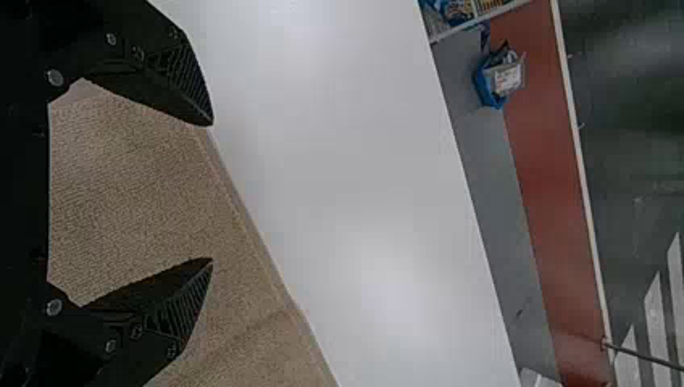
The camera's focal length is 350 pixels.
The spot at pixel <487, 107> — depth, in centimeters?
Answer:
184.7
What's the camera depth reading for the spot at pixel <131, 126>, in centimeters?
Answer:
21.3
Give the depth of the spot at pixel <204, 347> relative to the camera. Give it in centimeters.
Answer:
23.8
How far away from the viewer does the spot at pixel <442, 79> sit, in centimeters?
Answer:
162.2
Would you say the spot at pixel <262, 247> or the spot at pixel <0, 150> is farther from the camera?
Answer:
spot at pixel <262, 247>
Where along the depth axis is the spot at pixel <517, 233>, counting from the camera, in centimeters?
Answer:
203.2
